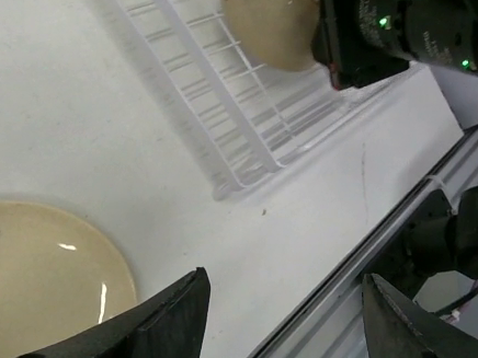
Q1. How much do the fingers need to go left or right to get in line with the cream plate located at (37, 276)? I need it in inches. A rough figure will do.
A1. Left: 7 in

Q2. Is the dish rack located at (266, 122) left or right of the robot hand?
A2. Left

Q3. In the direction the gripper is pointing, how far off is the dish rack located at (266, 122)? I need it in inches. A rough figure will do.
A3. 11 in

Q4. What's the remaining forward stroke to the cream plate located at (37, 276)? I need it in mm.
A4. 76 mm

